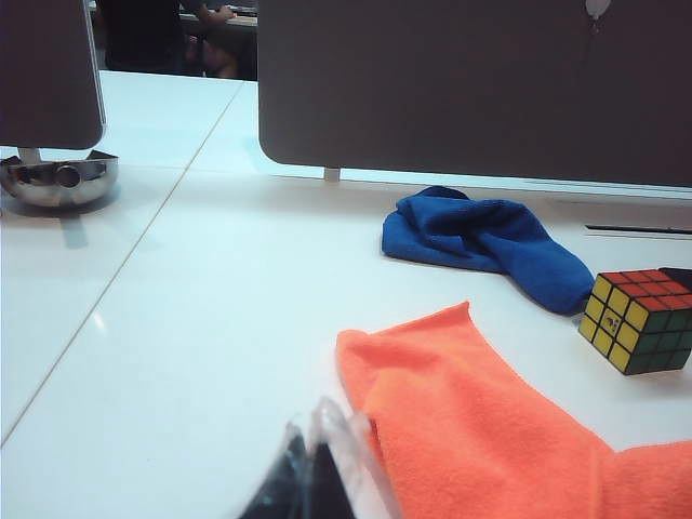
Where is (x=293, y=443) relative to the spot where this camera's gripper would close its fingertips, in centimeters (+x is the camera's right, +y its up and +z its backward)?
(-2.7, -7.0, -19.4)

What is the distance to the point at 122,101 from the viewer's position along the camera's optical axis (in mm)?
998

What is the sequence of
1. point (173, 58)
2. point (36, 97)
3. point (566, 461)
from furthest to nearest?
1. point (173, 58)
2. point (36, 97)
3. point (566, 461)

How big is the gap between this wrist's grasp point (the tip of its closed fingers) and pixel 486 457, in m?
0.20

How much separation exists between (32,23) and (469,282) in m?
0.56

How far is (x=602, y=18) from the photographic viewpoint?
616 millimetres

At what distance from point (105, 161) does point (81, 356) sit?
11.06 inches

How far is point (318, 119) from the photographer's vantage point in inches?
25.47

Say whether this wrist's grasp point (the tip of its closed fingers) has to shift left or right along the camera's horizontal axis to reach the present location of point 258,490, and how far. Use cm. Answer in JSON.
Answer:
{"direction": "left", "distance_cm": 4.2}

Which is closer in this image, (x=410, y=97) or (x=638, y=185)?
(x=410, y=97)

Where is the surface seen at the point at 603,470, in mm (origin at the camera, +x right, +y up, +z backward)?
(119, -101, -236)

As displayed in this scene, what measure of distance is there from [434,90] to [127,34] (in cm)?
272.9

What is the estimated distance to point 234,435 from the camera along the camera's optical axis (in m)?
0.29

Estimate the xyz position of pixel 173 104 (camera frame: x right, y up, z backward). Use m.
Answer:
(-0.374, 0.323, -1.016)

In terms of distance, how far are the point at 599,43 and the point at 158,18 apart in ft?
9.26

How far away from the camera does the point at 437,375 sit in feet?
1.08

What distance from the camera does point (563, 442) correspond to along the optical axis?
0.25 meters

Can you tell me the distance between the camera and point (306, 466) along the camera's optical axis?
0.28 m

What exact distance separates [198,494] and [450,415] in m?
0.15

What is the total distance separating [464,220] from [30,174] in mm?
446

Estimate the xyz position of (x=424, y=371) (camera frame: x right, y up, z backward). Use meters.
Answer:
(0.048, -0.076, -0.338)

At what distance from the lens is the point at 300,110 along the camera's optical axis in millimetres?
640

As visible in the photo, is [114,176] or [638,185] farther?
[638,185]

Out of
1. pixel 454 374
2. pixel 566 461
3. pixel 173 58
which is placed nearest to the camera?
pixel 566 461

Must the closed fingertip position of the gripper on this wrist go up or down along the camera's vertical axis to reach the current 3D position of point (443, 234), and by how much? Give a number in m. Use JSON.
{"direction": "up", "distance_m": 0.066}

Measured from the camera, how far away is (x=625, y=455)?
0.780 feet

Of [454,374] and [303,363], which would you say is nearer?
[454,374]
